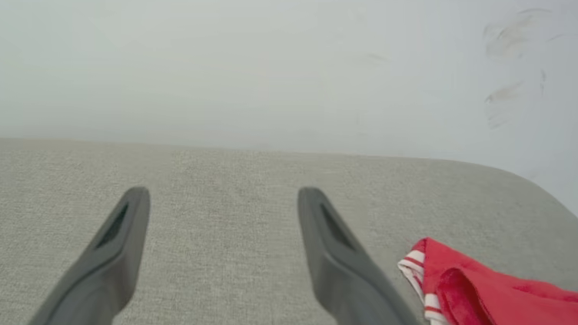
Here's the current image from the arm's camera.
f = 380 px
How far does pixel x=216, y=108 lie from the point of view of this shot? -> roughly 590 millimetres
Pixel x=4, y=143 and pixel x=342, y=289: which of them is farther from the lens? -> pixel x=4, y=143
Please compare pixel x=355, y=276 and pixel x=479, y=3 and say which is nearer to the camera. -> pixel x=355, y=276
